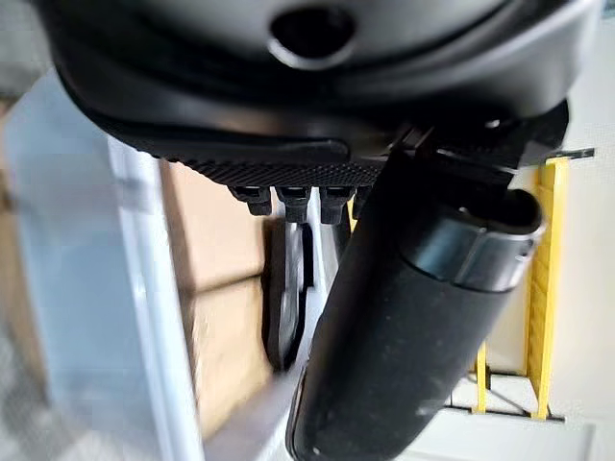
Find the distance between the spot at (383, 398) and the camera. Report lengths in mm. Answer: 82 mm
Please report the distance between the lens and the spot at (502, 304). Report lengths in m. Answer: 0.068 m
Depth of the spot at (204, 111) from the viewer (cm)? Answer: 6.1 cm
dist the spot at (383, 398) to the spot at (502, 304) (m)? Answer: 0.041 m
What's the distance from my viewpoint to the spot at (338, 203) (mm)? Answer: 160 mm
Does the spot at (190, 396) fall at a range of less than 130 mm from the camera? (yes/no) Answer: no
